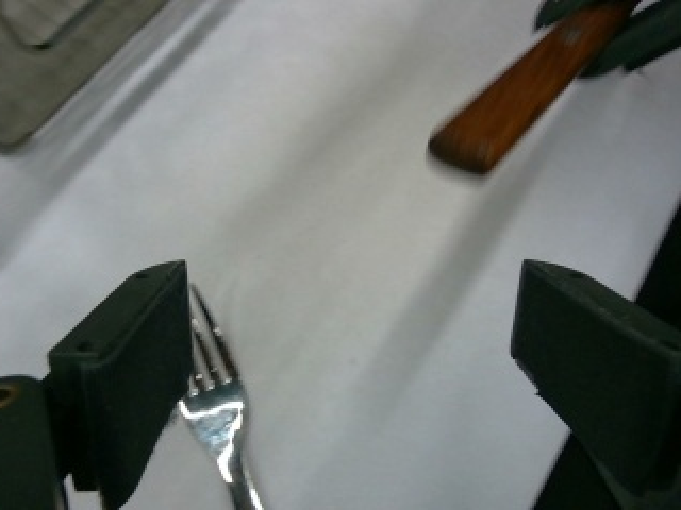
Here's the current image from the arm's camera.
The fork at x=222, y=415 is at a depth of 17 cm.
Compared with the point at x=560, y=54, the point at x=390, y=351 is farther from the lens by 6 cm.
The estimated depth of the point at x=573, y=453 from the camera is 26 cm.
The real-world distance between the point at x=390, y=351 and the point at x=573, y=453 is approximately 15 cm.
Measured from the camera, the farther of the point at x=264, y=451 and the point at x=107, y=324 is the point at x=264, y=451.
